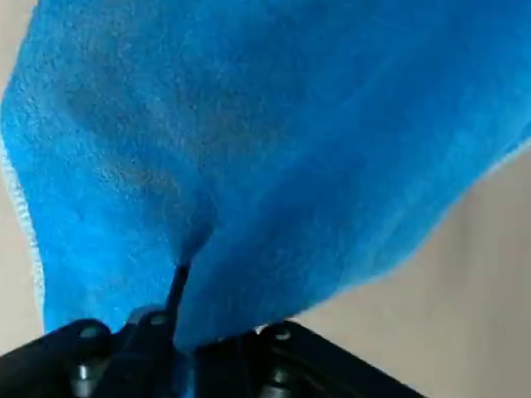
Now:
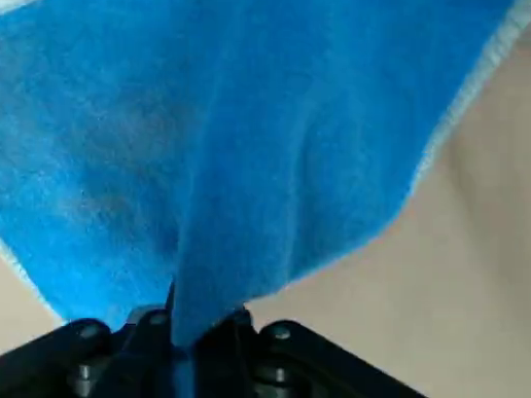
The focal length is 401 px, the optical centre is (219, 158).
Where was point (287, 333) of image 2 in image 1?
on the gripper
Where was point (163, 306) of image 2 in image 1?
on the gripper
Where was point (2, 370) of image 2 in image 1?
on the gripper
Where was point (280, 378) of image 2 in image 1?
on the gripper
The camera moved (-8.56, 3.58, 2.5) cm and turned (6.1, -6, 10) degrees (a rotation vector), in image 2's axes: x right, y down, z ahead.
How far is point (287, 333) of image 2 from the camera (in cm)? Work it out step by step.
Same point in image 1: it moves with the camera, so can't triangulate
Depth by eye ≈ 10.2 cm
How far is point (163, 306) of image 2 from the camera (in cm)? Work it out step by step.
Same point in image 1: it moves with the camera, so can't triangulate
Depth by eye ≈ 12.4 cm
